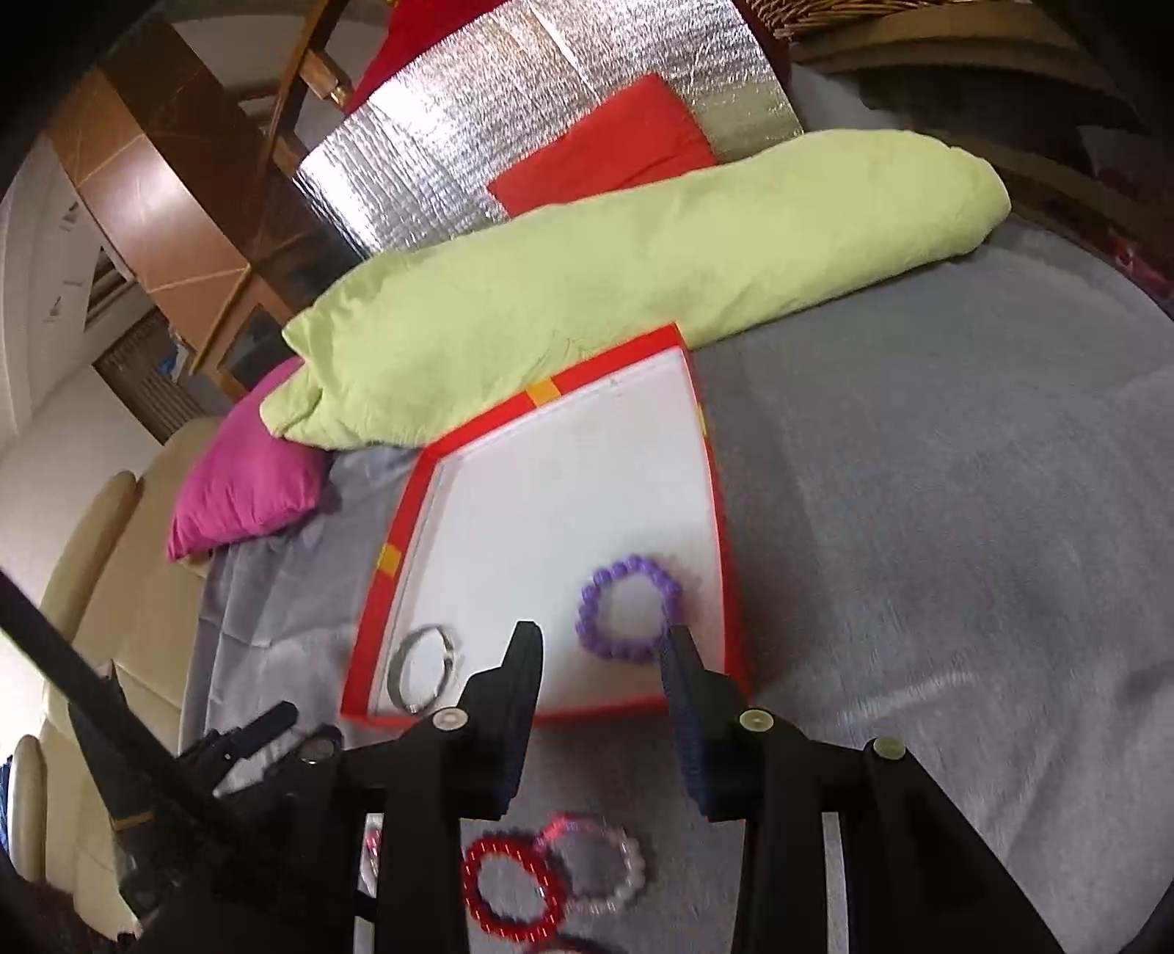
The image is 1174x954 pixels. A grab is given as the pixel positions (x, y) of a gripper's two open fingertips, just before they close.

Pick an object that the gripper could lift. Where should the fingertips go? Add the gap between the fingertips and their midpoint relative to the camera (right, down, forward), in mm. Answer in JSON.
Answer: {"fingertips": [[709, 620], [766, 608]], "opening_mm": 25, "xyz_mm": [59, 40, 177]}

